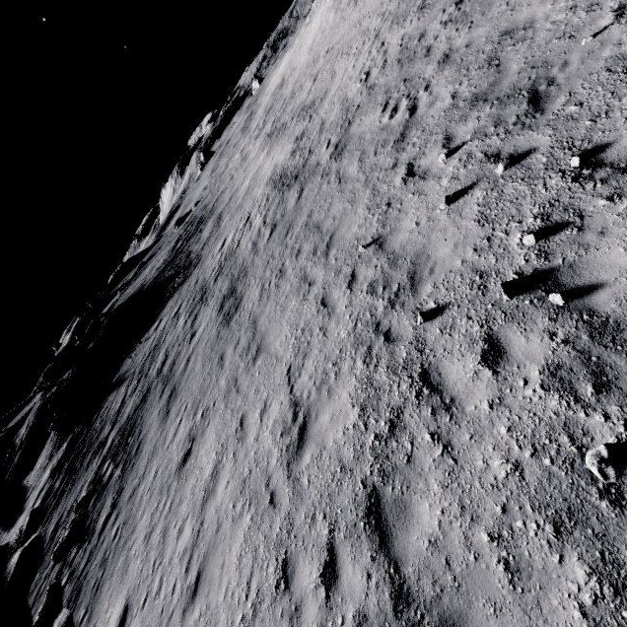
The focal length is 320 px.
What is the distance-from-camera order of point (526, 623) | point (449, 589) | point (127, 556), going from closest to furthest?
1. point (526, 623)
2. point (449, 589)
3. point (127, 556)

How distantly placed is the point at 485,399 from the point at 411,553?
225 cm

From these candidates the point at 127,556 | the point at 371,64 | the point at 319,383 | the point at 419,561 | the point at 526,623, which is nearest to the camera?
the point at 526,623

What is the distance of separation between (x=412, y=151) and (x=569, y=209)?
520cm

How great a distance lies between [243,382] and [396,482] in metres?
6.35

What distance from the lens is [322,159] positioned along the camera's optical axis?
1452 cm

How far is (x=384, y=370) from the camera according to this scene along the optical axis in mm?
5914

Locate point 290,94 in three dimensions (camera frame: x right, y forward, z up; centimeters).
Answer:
(-250, 3393, 2351)

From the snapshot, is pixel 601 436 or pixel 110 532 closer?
pixel 601 436

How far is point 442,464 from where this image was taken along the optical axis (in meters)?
4.36

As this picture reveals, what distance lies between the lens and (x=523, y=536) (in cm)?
339

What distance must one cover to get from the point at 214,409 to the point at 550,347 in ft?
31.7

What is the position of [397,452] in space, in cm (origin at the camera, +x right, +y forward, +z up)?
(132, 494, -219)

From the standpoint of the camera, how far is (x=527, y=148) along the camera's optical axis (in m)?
5.83

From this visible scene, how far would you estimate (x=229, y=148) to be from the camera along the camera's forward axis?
7959cm

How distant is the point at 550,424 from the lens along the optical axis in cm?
367

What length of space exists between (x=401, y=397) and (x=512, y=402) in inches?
66.7

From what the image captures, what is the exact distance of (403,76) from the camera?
38.4ft

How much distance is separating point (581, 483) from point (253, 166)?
32508 millimetres

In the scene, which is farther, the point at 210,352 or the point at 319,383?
the point at 210,352

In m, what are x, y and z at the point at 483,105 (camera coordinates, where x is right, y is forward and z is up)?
(3.96, 7.36, 4.83)

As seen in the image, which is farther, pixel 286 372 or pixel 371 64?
pixel 371 64

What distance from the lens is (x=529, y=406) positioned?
3909 mm
